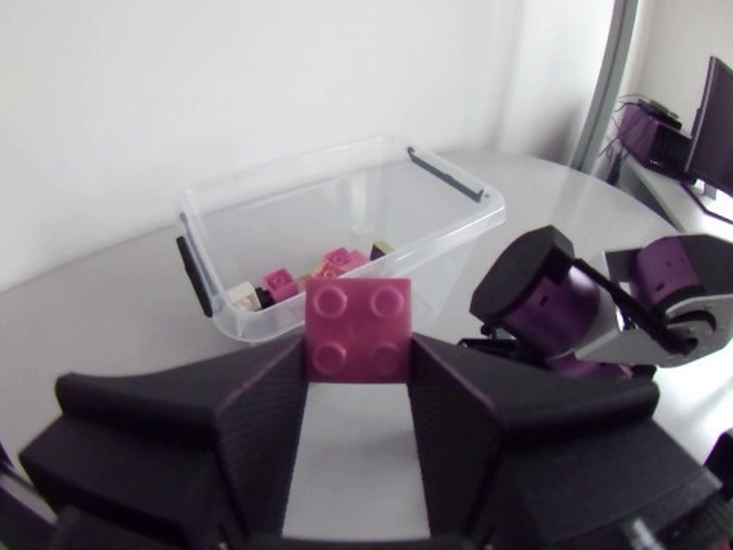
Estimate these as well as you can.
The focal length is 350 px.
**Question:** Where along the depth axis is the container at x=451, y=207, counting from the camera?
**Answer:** approx. 38.4 cm

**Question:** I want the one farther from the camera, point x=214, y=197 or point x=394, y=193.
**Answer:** point x=394, y=193

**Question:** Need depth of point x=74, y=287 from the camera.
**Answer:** approx. 40.8 cm

